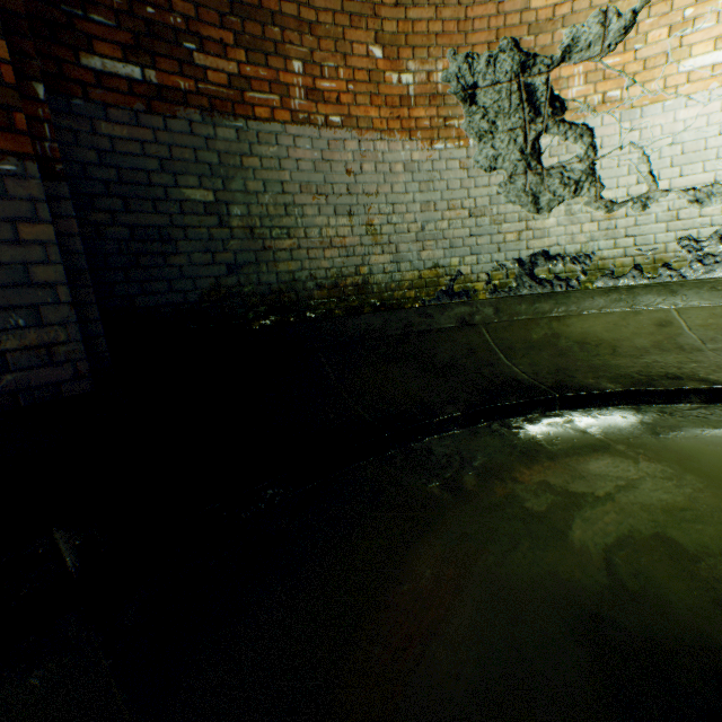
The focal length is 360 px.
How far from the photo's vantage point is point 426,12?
3.16 meters

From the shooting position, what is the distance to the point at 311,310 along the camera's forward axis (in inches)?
132

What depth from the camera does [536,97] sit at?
340cm

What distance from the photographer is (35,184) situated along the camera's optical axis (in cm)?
164

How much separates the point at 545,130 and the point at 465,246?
1.26m

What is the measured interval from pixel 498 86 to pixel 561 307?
2.18 meters

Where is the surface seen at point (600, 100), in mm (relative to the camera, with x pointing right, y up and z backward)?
(2191, 2376, -3299)

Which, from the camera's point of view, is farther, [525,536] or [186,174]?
[186,174]

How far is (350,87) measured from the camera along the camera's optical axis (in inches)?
125

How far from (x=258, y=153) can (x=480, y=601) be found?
3.27m

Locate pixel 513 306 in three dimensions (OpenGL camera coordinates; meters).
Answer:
(1.57, 0.56, -3.72)

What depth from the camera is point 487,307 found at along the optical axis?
12.2 ft

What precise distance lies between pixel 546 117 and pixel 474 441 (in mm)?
3253

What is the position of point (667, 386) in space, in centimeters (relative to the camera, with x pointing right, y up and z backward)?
(200, -17, -236)

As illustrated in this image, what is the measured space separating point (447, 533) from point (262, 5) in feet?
12.4

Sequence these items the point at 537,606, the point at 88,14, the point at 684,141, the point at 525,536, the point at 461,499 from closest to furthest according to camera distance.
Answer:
the point at 537,606 < the point at 525,536 < the point at 461,499 < the point at 88,14 < the point at 684,141

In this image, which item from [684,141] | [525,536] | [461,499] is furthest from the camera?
[684,141]

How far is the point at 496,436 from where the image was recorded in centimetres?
218

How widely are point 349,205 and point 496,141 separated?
1.59 metres

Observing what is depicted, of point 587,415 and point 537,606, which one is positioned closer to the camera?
point 537,606

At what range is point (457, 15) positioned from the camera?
320cm

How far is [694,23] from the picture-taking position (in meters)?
2.96

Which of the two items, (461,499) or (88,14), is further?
(88,14)
